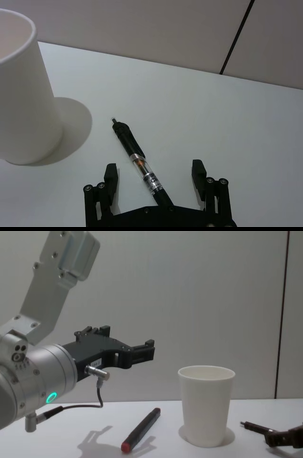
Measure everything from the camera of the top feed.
Operator: Distance of the black pen at (136, 158) from the lens?
Robot: 186 mm.
Operator: Which one is deeper in the image, the spot at (78, 116) or the spot at (180, 51)?
Robot: The spot at (180, 51).
Operator: Q: distance between the black pen at (136, 158) and the spot at (183, 82)?
Robot: 140 mm.
Operator: camera to the spot at (67, 45) longer than camera to the spot at (279, 21)?
Robot: Yes.
